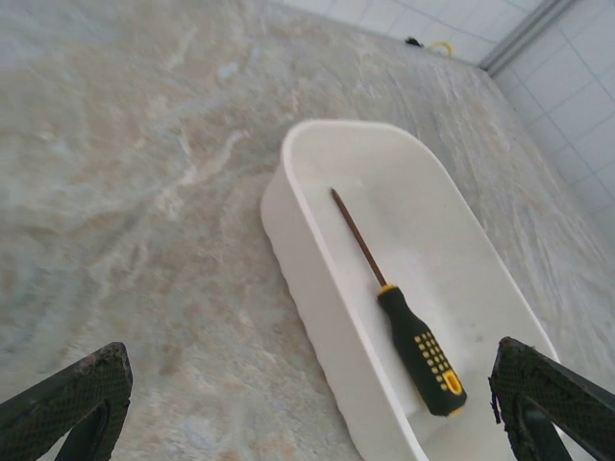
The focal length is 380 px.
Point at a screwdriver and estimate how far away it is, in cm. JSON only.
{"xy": [426, 362], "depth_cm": 25.2}
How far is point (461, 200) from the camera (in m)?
0.306
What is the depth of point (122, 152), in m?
0.250
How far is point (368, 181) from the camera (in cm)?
34.8
